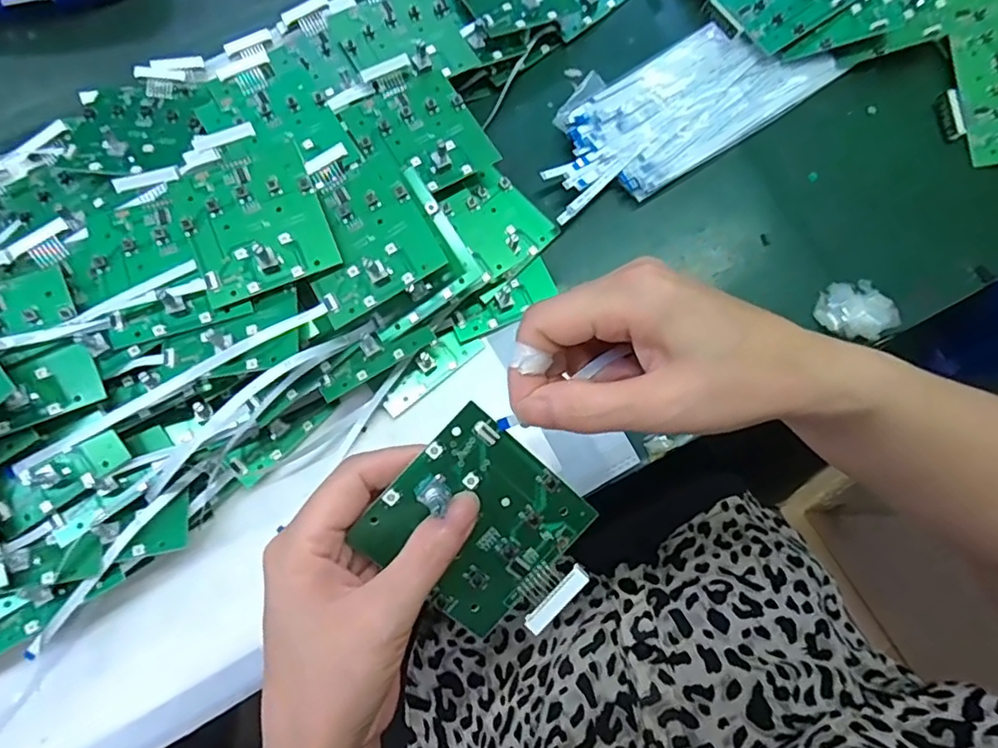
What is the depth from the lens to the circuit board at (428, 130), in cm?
38.1
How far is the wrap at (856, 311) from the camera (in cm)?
38.0
